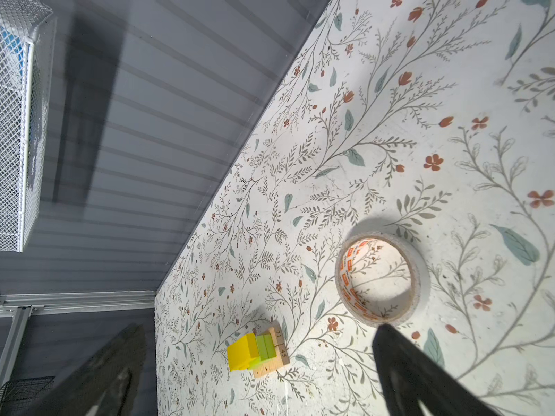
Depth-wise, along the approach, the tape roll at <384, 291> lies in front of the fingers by 124 millimeters.
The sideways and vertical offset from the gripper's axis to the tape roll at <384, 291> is 138 millimeters right and 108 millimeters down.
